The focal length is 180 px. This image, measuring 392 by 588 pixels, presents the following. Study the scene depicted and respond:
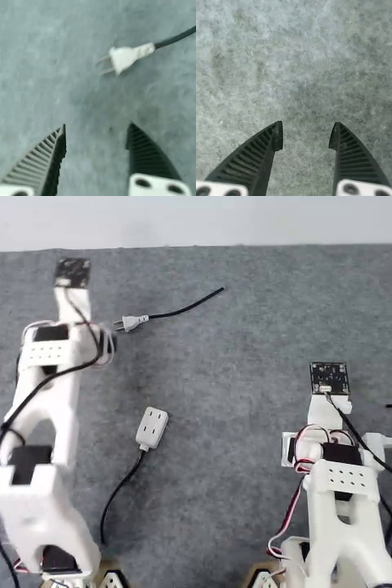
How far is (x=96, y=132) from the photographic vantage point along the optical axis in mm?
174

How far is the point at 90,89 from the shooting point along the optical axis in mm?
181

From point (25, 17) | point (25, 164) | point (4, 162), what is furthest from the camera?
point (25, 17)

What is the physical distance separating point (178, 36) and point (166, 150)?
0.370 ft

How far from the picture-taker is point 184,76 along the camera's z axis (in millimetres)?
186

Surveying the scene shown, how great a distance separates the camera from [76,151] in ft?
0.56

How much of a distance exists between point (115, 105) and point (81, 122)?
37mm

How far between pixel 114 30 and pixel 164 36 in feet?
0.17

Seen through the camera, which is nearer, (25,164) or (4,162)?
(25,164)

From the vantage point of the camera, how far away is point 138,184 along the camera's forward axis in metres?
0.08

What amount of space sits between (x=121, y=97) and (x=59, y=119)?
63mm

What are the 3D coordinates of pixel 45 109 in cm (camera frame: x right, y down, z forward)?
(-5.1, 1.1, 17.6)

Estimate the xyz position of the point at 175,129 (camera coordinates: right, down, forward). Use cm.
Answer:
(7.2, 3.0, 17.7)

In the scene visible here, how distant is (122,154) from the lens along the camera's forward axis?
172mm

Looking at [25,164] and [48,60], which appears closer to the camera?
[25,164]

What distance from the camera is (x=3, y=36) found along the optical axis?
0.19m

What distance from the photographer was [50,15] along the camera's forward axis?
191mm

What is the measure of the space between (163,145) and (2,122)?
0.501 ft

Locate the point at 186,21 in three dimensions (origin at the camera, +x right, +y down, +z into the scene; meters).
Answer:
(0.090, -0.078, 0.196)

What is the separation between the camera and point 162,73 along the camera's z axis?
186 millimetres

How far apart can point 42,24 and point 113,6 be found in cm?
7.6

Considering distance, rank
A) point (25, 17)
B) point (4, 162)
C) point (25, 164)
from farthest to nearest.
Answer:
point (25, 17) → point (4, 162) → point (25, 164)

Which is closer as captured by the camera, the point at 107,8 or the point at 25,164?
the point at 25,164
